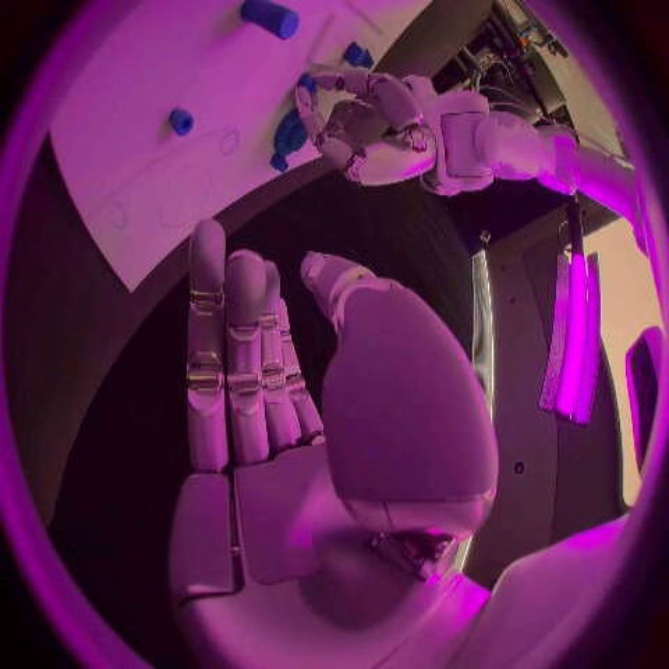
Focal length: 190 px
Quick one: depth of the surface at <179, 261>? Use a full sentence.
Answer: In camera coordinates, the surface at <179, 261> has a depth of 8.0 inches.
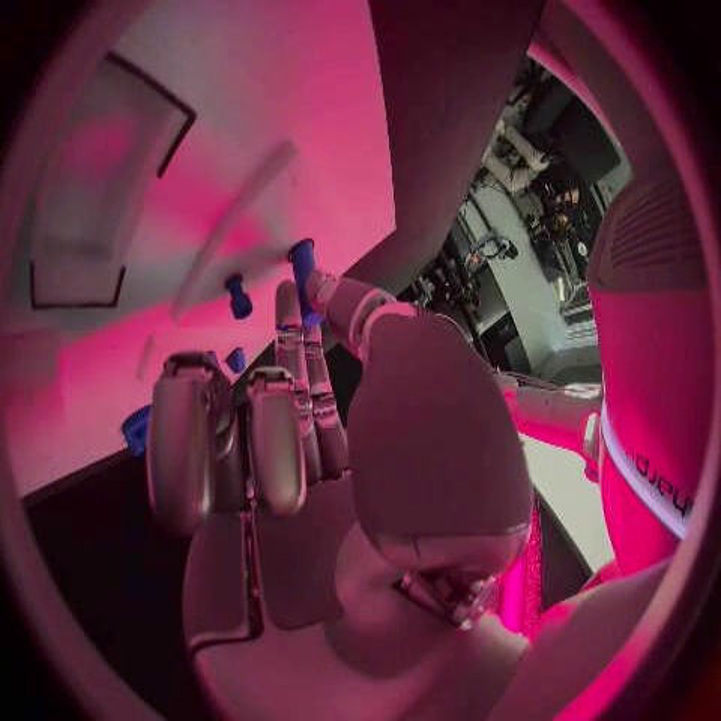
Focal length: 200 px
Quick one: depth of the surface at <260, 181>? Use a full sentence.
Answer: In camera coordinates, the surface at <260, 181> has a depth of 2.9 inches.
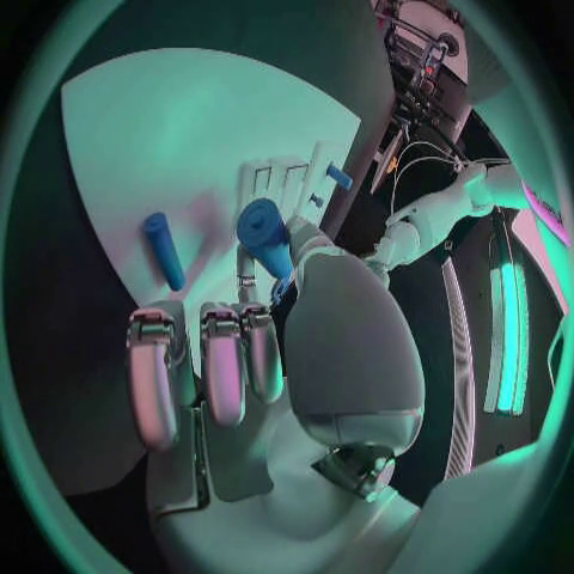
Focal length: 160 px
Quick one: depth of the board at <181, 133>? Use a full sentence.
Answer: In camera coordinates, the board at <181, 133> has a depth of 2.5 inches.
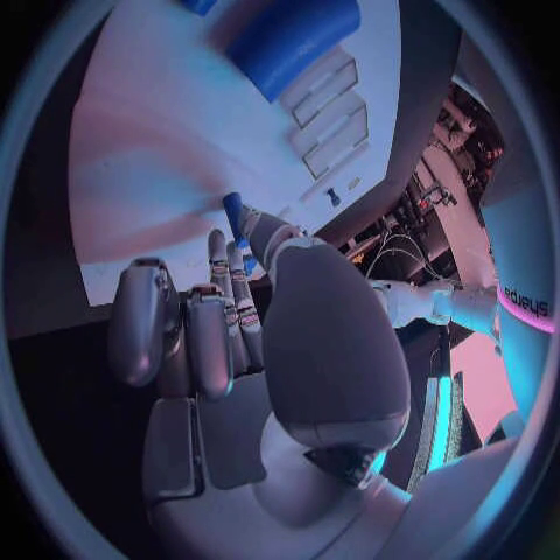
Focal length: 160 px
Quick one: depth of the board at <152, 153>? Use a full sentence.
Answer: In camera coordinates, the board at <152, 153> has a depth of 2.7 inches.
